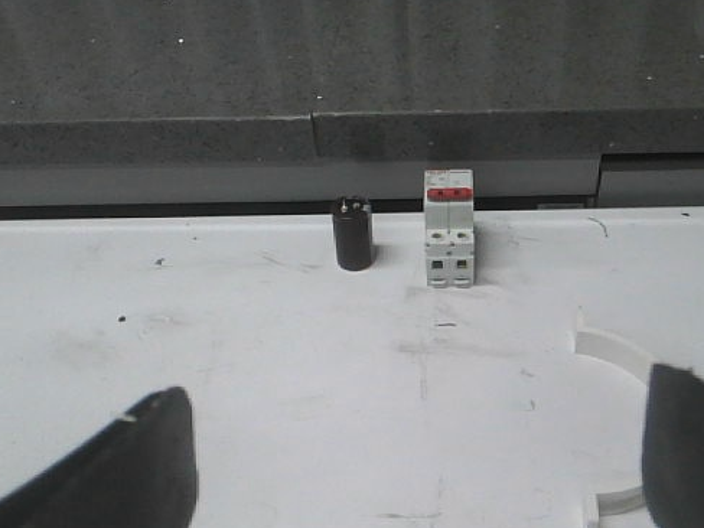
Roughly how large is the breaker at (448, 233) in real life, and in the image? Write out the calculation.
True span ~ 8.3 cm
Edges: (447, 171), (450, 285)
Apparent span = sqrt((450 - 447)**2 + (285 - 171)**2) = 114 px
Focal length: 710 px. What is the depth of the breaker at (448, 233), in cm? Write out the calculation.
Distance = focal length * true span / apparent span = 710 * 8.3 / 114 = 51.7 cm
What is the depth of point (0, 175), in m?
0.593
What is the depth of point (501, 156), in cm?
55.7
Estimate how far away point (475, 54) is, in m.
0.614
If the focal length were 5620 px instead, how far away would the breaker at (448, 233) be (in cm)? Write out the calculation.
Distance = focal length * true span / apparent span = 5620 * 8.3 / 114 = 409.2 cm
